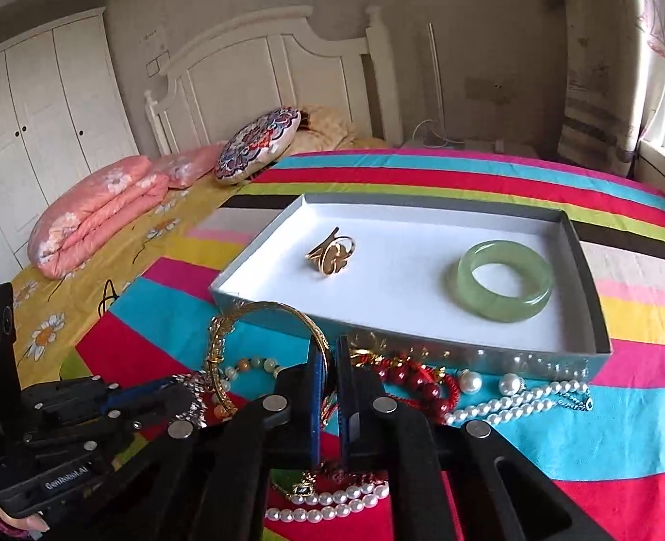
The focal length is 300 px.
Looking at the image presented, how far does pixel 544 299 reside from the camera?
6.79 inches

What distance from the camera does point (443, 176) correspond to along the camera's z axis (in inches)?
15.60

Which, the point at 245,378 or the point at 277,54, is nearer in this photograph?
the point at 245,378

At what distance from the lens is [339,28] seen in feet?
2.977

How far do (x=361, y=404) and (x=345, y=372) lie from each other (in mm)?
14

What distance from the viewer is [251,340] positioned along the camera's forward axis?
221 millimetres

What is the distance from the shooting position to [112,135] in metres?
1.659

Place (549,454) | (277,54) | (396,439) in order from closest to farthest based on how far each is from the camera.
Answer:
(396,439), (549,454), (277,54)

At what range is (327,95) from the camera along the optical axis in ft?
3.613

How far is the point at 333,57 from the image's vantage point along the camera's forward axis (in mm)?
976

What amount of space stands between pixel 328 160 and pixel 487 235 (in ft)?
1.166

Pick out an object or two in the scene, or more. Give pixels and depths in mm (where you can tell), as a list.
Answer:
- gold ring [332, 255]
- round patterned cushion [259, 146]: 880 mm
- shallow white box [587, 287]
- green jade bangle [504, 282]
- white headboard [276, 63]: 1075 mm
- gold bangle [271, 308]

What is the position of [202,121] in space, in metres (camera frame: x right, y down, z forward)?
(-0.745, -0.857, 1.455)

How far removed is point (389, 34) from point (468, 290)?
1118 mm

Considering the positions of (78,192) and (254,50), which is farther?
(254,50)

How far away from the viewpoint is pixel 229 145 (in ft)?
3.413

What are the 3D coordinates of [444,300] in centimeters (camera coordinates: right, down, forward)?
(8.4, 2.2, 21.3)

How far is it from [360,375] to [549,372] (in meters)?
0.131
